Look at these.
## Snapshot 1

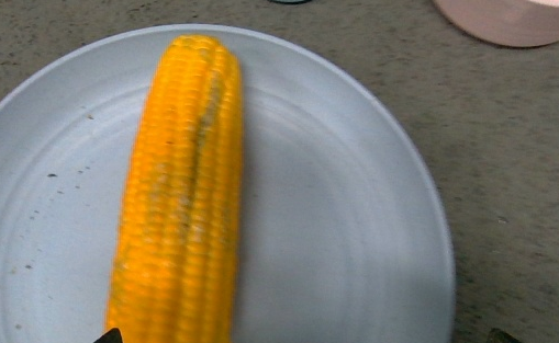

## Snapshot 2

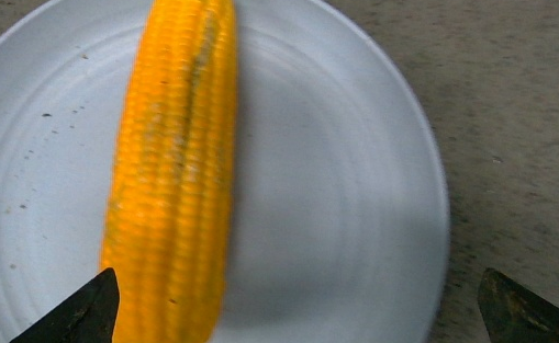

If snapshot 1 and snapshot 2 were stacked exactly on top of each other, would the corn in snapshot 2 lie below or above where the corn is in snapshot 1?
above

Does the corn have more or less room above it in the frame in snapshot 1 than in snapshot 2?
more

